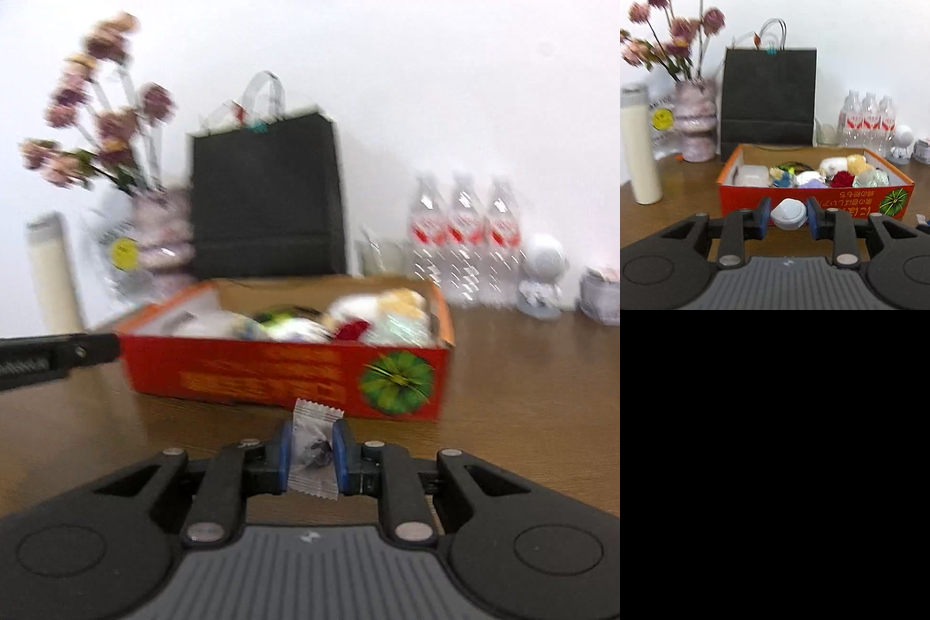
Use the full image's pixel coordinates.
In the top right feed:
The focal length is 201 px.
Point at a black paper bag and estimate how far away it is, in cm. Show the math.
Location: (769, 98)
Edges: (721, 104), (814, 105)
Apparent size = √((814 − 721)² + (105 − 104)²) = 93 px
Physical size ≈ 24.7 cm
Depth = focal length × physical size / apparent size = 201 × 24.7 / 93 = 53.4 cm
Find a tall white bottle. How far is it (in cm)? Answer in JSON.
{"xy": [640, 146], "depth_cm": 28.7}
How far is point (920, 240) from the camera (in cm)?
6.2
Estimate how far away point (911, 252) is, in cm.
5.6
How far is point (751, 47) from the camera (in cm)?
51.4
